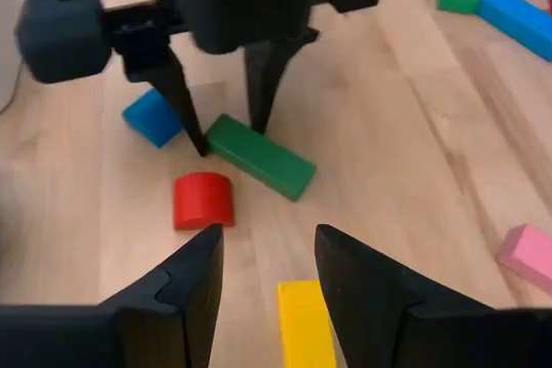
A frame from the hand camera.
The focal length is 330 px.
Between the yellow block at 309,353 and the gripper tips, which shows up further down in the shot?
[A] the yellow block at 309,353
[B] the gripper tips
[A]

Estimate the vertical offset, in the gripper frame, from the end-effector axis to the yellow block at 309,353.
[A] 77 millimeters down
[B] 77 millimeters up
[A]

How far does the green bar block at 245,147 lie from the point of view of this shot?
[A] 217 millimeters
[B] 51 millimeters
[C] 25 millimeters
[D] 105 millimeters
[A]

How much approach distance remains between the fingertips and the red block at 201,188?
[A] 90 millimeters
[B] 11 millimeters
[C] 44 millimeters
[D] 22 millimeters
[A]

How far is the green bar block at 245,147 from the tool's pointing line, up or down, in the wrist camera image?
5 millimeters up

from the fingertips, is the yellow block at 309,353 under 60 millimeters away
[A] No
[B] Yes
[A]

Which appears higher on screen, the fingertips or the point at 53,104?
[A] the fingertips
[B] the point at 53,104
[B]

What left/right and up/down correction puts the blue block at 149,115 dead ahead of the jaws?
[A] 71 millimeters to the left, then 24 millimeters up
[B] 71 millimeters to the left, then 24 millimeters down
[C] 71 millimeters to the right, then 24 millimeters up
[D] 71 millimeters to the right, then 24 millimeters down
[A]

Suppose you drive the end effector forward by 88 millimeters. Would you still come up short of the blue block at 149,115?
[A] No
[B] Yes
[B]

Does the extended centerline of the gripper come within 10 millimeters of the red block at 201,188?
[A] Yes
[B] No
[B]

